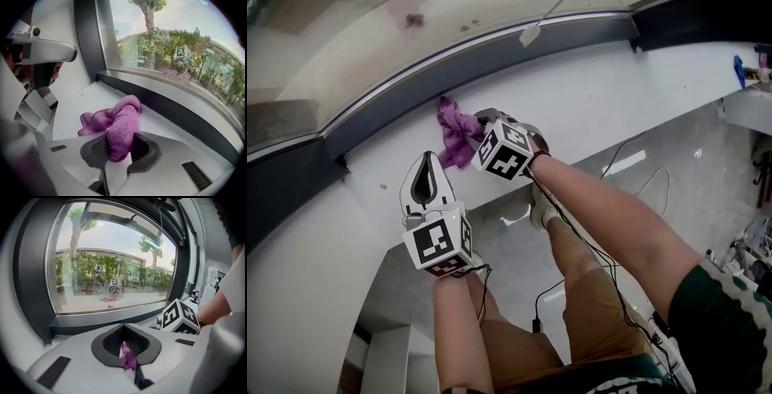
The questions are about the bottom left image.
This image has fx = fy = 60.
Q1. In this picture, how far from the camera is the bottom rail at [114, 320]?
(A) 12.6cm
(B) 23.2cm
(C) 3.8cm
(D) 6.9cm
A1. B

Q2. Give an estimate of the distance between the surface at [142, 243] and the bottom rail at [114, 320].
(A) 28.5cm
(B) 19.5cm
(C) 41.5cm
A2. C

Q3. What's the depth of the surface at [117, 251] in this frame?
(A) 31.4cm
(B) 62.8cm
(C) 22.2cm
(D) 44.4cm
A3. C

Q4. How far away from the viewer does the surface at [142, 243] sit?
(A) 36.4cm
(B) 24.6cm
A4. B

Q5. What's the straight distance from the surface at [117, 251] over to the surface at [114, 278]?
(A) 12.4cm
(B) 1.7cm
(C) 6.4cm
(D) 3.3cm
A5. A

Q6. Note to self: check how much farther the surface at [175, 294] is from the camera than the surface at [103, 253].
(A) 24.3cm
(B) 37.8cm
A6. A

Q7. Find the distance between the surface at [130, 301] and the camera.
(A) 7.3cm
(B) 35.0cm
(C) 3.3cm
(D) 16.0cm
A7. B

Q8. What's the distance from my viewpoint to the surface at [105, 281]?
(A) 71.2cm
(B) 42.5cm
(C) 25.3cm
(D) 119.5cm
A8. C

